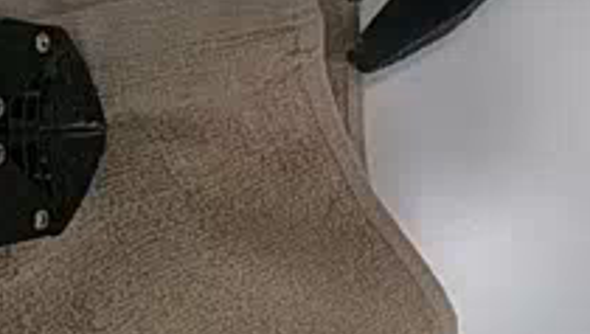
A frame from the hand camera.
For this image, determine the depth of the spot at pixel (186, 4). Tell me briefly.
=> Approximately 207 millimeters.
is the spot at pixel (164, 324) closer than 90 millimeters to the camera
(yes/no)
=> no
Depth to the spot at pixel (18, 310), please. Tell me briefly.
=> The camera is 199 millimeters from the spot at pixel (18, 310).
How far does the spot at pixel (169, 164) sit from the spot at pixel (186, 4)? Tell me briefly.
=> Just about 57 millimeters.
